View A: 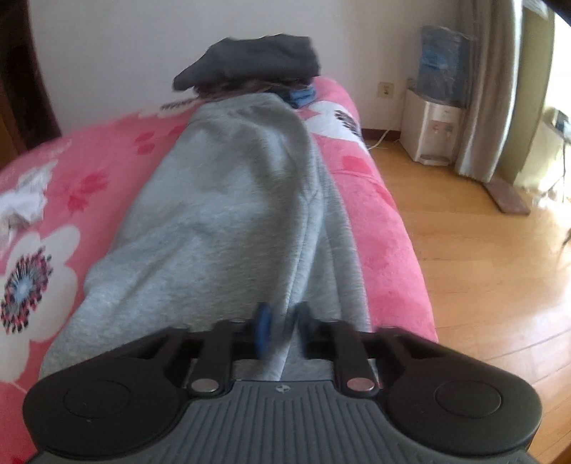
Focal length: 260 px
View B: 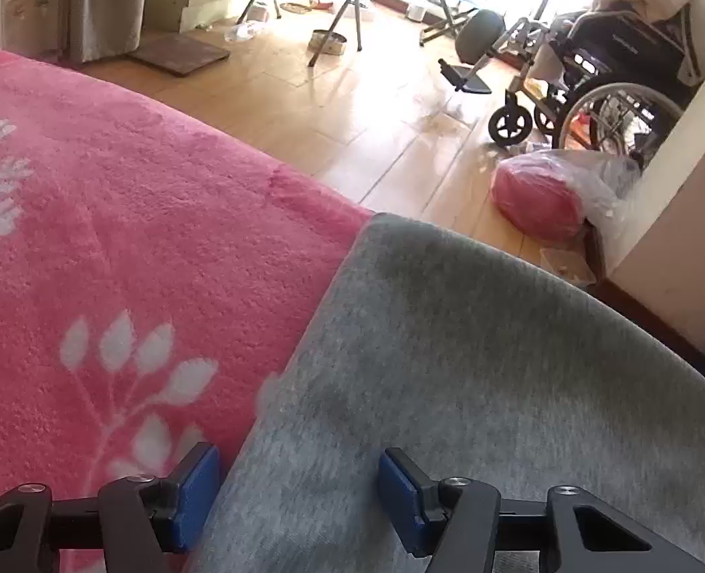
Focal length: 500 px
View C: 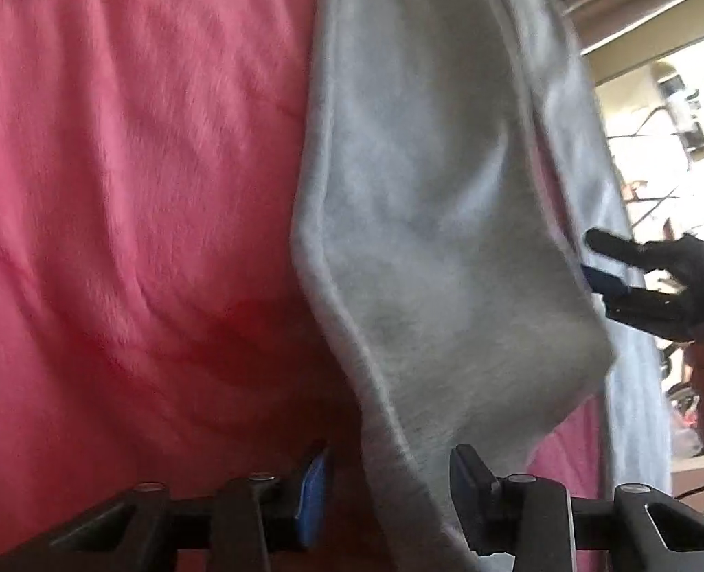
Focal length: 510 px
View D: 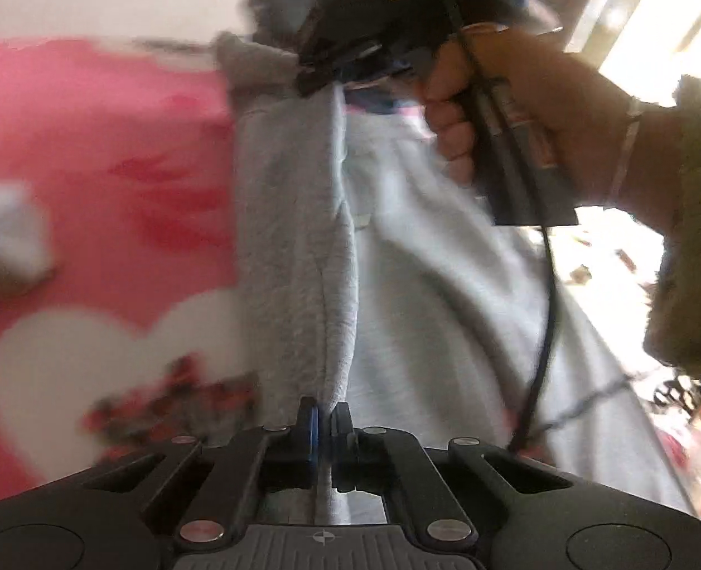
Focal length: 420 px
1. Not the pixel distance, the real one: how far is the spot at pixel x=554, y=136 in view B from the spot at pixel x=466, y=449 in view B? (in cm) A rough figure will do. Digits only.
142
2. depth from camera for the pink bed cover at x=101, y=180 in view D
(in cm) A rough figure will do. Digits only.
26
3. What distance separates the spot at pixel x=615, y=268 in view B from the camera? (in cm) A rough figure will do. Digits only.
115
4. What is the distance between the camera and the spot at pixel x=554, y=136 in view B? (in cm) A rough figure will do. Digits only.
138
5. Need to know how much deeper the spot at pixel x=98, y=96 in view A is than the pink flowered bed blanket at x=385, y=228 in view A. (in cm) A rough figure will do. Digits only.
89
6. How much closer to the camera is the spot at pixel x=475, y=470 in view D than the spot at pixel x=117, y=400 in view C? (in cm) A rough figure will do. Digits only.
7
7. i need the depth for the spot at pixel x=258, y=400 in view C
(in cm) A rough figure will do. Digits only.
18
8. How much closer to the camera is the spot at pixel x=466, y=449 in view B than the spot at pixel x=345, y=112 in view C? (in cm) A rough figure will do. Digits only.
7
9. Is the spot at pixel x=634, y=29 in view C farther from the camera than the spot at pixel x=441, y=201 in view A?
Yep
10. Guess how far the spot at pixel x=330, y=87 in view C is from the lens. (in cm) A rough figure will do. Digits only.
24
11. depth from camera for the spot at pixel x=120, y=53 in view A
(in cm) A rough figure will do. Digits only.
97
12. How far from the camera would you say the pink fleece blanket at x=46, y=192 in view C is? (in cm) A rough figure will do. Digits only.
14
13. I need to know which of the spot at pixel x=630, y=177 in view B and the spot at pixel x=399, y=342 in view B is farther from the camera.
spot at pixel x=630, y=177 in view B
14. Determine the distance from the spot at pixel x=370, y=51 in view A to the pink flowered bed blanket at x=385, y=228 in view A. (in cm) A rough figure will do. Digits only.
126
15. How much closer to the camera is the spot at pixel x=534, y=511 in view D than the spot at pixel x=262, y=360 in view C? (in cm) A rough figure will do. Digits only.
12
